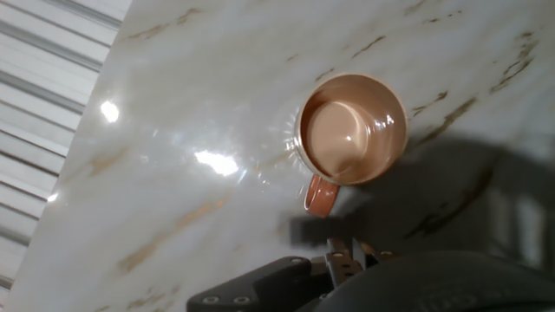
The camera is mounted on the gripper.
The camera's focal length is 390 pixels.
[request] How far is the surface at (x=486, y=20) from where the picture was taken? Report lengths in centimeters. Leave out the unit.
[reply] 39.6
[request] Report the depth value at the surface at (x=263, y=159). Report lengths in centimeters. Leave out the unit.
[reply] 38.4
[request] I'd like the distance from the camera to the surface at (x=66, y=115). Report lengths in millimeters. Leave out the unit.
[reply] 380
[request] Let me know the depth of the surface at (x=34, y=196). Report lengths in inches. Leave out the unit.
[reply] 14.9
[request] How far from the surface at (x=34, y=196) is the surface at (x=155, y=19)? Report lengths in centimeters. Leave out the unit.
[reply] 20.7
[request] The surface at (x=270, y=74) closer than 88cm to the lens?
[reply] Yes
